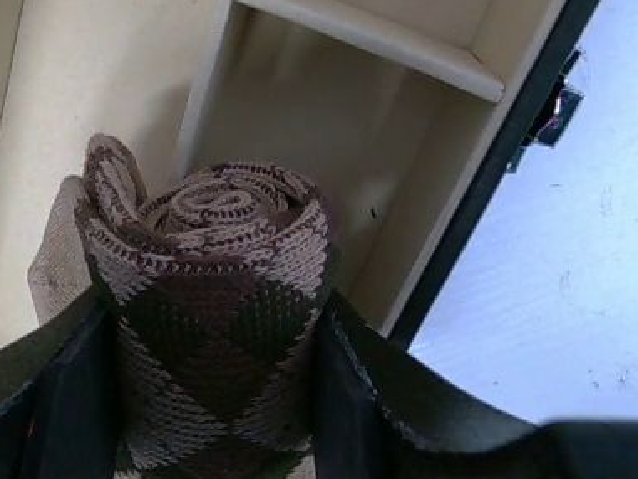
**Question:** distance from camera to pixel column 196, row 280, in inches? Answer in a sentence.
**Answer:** Pixel column 196, row 280 is at a depth of 4.2 in.

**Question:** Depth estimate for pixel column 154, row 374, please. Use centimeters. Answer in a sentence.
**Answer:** From the viewpoint of this photo, pixel column 154, row 374 is 11.6 cm away.

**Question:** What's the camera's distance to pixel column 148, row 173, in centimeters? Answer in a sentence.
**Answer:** Pixel column 148, row 173 is at a depth of 18.4 cm.

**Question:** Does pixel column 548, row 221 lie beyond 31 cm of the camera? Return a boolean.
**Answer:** false

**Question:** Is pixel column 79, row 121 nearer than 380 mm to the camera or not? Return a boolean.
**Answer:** true

